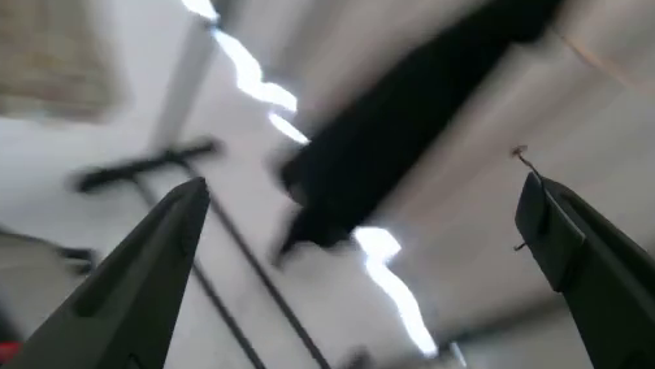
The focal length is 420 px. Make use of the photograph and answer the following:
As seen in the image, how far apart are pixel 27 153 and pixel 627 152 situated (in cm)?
121.7

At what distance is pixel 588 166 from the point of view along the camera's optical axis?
2.649 feet

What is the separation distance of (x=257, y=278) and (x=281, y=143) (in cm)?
46.1

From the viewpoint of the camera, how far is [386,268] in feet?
3.888

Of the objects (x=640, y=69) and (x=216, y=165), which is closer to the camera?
(x=640, y=69)

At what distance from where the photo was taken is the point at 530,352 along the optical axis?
962mm

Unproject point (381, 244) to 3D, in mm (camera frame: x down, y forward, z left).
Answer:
(169, 1172, -151)

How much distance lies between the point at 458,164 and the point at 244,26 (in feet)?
2.470

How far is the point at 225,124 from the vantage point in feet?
4.067

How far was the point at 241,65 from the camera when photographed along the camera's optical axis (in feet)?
4.315

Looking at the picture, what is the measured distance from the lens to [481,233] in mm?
979

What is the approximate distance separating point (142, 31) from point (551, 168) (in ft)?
3.837

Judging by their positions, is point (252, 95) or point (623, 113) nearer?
point (623, 113)

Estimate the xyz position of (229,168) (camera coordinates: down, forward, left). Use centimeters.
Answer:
(-4.5, 117.1, 27.3)

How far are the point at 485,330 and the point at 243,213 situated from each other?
0.686m

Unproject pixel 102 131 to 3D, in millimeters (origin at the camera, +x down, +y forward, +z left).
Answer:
(-130, 1034, 555)

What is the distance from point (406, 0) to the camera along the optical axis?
0.979 meters

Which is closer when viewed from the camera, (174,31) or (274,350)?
(274,350)

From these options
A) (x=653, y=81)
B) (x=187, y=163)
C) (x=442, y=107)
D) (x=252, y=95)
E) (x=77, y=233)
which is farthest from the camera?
(x=252, y=95)

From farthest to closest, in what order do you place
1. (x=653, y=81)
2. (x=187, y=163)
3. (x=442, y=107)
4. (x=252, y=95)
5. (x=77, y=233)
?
(x=252, y=95) → (x=187, y=163) → (x=77, y=233) → (x=653, y=81) → (x=442, y=107)

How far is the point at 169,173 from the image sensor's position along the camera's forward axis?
3.512 ft

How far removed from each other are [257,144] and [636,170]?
3.045 ft

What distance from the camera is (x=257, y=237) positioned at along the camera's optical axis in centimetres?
110.1
